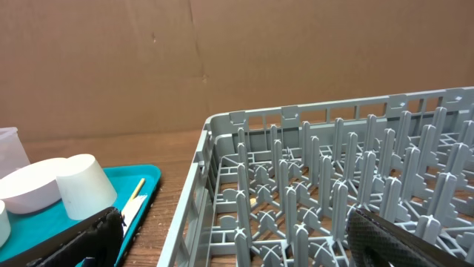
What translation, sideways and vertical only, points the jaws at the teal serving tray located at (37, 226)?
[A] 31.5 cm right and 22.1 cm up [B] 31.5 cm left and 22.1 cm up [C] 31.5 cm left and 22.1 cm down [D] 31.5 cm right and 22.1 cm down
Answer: [C] 31.5 cm left and 22.1 cm down
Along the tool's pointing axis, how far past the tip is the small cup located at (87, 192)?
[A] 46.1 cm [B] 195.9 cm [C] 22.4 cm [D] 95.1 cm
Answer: [C] 22.4 cm
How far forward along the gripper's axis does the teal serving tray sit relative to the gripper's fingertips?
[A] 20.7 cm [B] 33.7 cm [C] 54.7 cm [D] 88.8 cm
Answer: [A] 20.7 cm
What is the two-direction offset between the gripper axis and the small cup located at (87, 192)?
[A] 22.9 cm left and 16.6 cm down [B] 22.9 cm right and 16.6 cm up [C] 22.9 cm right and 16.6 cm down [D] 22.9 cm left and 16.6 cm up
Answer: [A] 22.9 cm left and 16.6 cm down
